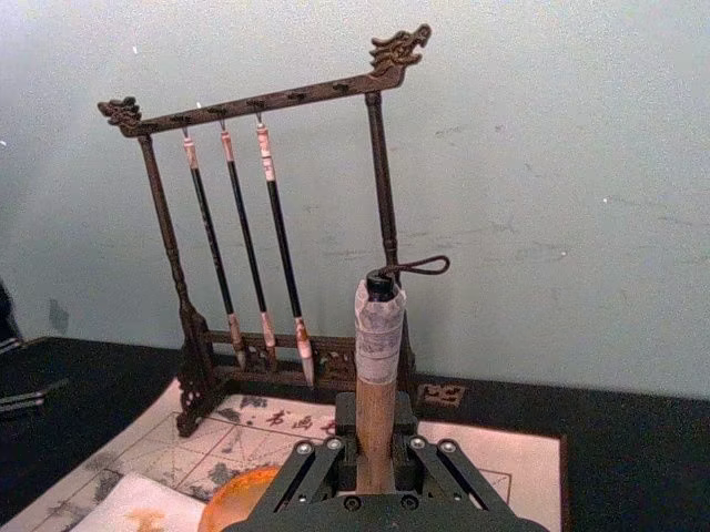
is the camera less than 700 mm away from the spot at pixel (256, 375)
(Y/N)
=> Y
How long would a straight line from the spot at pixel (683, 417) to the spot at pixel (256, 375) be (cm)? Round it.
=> 43 cm
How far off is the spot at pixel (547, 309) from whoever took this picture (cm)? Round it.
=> Somewhere near 46 cm.
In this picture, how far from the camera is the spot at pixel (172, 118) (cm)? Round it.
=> Looks like 41 cm.
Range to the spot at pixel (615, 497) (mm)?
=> 341 mm.
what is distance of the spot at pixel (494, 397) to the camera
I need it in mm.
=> Around 481 mm.
